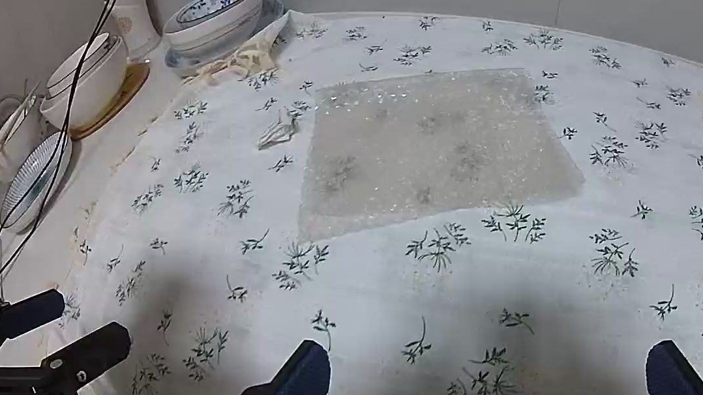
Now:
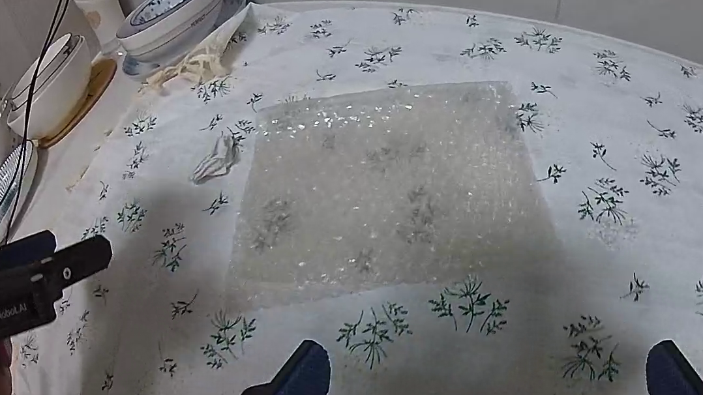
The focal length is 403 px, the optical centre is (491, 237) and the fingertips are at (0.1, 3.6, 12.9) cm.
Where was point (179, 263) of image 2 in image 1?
[247, 210]
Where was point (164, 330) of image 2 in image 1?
[232, 265]
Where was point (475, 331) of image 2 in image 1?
[521, 240]
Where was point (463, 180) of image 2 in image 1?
[498, 138]
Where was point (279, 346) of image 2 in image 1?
[352, 265]
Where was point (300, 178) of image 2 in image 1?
[360, 140]
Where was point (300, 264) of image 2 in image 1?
[370, 199]
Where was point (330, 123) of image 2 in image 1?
[381, 100]
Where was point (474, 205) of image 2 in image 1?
[510, 154]
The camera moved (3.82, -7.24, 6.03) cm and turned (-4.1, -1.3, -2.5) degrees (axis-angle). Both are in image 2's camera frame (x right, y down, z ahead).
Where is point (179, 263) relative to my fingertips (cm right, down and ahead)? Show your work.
Match in image 1: (247, 210)
Lens distortion: too large to triangulate
Depth by eye ≈ 23.6 cm
Right of the camera ≈ -23.6 cm
Down from the camera ≈ 2.0 cm
From the fingertips = (right, down, depth) - fingertips = (-23.6, 2.0, 23.6) - (0.1, 3.6, 12.9) = (-23.7, -1.6, 10.7) cm
Would the fingertips close on that exact spot? no
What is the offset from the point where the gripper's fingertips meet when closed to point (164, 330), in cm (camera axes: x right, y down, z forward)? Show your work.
Match in image 1: (232, 265)
Lens distortion: too large to triangulate
Depth by eye ≈ 21.0 cm
Right of the camera ≈ -23.4 cm
Down from the camera ≈ 6.7 cm
From the fingertips = (right, down, depth) - fingertips = (-23.4, 6.7, 21.0) - (0.1, 3.6, 12.9) = (-23.5, 3.1, 8.1) cm
Would the fingertips close on that exact spot? no
